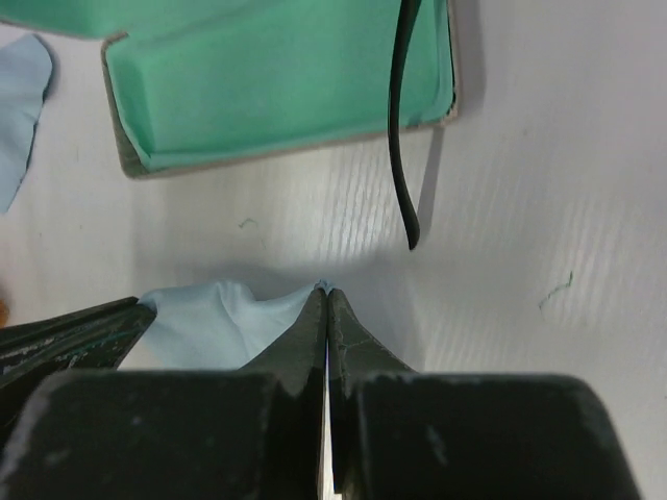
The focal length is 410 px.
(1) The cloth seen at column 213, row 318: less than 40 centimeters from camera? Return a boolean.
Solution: True
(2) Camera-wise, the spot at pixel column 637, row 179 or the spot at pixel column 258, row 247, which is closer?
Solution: The spot at pixel column 637, row 179.
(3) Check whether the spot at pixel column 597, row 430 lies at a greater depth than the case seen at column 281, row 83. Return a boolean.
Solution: False
